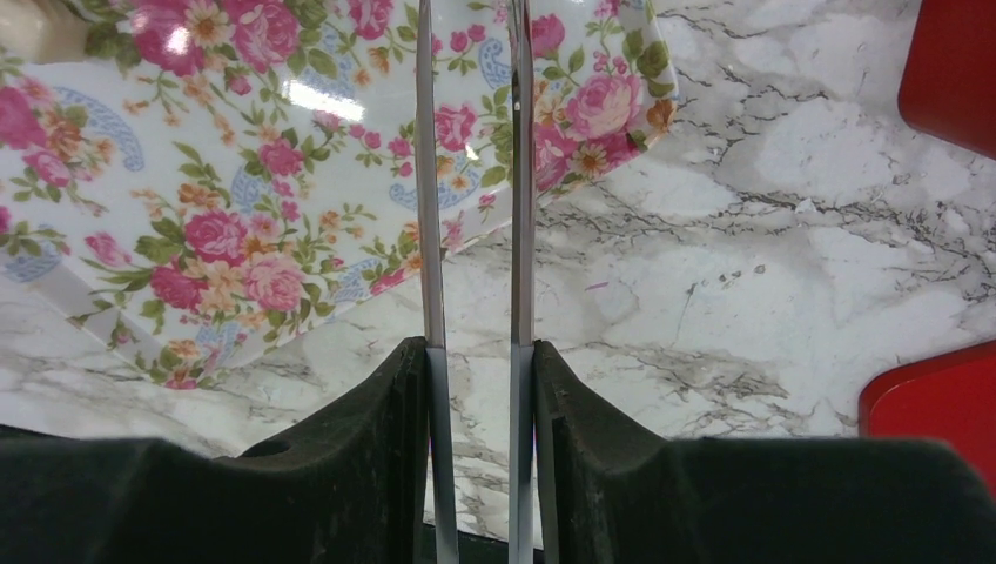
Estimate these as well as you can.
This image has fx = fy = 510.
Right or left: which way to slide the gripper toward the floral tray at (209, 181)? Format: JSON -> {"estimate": "left"}
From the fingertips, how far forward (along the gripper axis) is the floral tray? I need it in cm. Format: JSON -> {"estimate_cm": 9.8}
